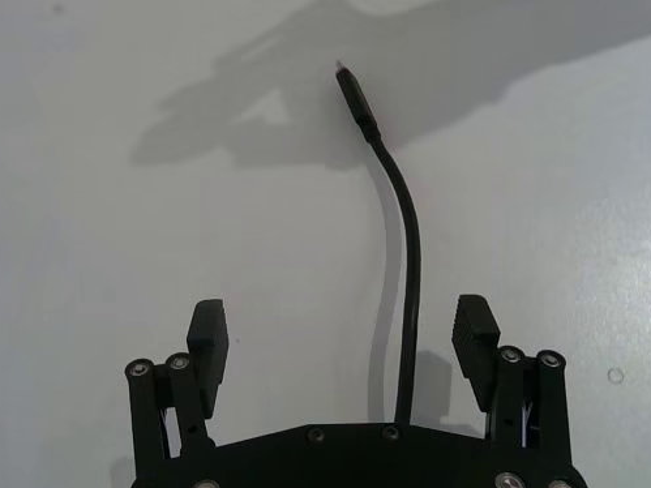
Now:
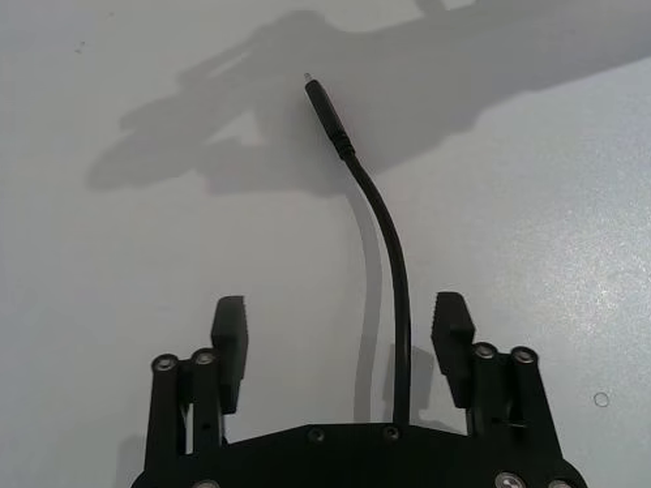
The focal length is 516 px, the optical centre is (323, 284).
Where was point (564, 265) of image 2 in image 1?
[584, 243]
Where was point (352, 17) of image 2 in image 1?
[384, 3]
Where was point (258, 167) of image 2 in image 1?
[289, 150]
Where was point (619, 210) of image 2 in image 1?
[647, 187]
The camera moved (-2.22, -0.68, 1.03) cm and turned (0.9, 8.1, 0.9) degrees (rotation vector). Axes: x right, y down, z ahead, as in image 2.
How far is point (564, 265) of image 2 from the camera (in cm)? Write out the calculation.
In image 1: (584, 243)
Lens distortion: small
Corrected for the turn = (584, 243) rotated by (-0.9, -8.1, -0.9) degrees = (497, 250)
Shift in x = 497 - 564 = -67 px
Pixels from centre = 497 - 323 = 174 px
Depth = (focal length * move right - pixels from centre * move ahead) / shift = (516 * (-2.22) - 174 * 1.03) / (-67) = (-1145.52 - 179.22) / (-67) = -1324.74 / (-67) = 19.8 cm
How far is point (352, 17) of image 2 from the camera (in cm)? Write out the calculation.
In image 1: (384, 3)
Lens distortion: small
Corrected for the turn = (384, 3) rotated by (-0.9, -8.1, -0.9) degrees = (306, 15)
Shift in x = 306 - 352 = -46 px
Pixels from centre = 306 - 323 = -17 px
Depth = (focal length * move right - pixels from centre * move ahead) / shift = (516 * (-2.22) - (-17) * 1.03) / (-46) = (-1145.52 - (-17.51)) / (-46) = -1128.01 / (-46) = 24.5 cm
